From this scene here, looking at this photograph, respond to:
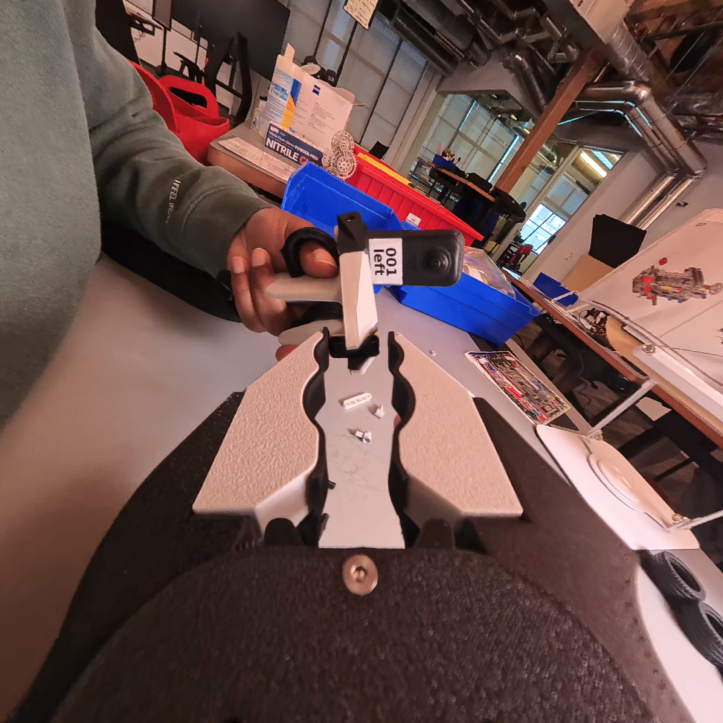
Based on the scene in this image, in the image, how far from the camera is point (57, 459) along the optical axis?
15.6cm

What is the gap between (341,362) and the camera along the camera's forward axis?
0.339m

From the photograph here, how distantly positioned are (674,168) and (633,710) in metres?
6.033

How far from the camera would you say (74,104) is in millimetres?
191

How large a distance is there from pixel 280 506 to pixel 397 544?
17.8cm

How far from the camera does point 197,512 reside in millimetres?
62

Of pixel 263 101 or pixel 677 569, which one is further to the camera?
pixel 263 101

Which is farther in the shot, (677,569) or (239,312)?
(677,569)

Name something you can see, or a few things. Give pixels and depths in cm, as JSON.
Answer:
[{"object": "booklet", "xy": [516, 385], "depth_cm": 53.9}, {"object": "white beam", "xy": [357, 401], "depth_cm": 29.8}]

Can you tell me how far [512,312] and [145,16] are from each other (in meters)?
6.142

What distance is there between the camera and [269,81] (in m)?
4.669

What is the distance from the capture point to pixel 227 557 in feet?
0.169

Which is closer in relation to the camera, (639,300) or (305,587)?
(305,587)

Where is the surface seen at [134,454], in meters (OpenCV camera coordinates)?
(-0.131, 0.053, 0.174)

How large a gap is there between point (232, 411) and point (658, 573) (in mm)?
455

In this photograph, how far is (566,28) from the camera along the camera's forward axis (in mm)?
3019

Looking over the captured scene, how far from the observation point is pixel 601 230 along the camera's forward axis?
1.724 m

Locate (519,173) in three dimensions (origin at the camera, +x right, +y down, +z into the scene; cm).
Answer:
(212.5, -252.4, 407.1)
